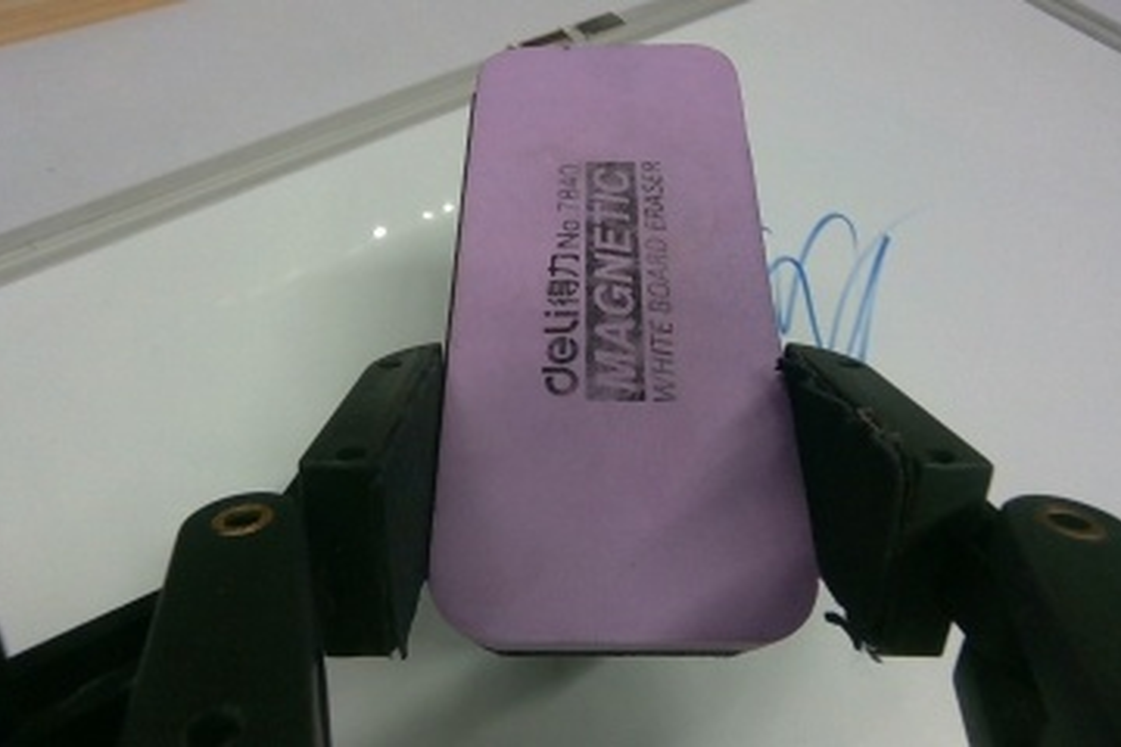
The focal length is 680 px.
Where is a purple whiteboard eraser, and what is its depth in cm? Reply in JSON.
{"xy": [624, 546], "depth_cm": 8.5}
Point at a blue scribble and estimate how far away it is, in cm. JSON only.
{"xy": [789, 269], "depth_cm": 19.6}
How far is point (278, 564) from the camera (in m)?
0.061
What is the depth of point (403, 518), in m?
0.076
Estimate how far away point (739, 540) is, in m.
0.085
